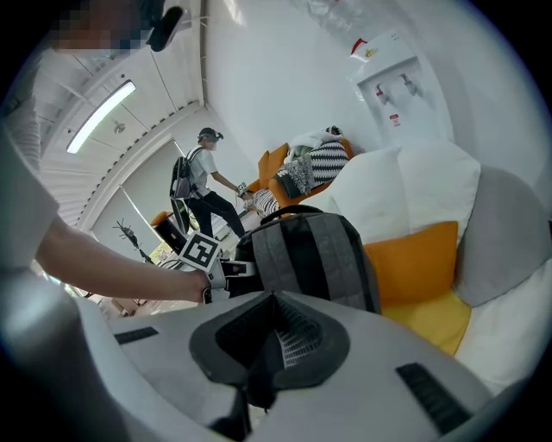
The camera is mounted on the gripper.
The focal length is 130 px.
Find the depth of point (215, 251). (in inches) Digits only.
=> 9.0
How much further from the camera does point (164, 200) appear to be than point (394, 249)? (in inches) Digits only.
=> 83.0
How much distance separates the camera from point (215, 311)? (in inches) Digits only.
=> 2.8
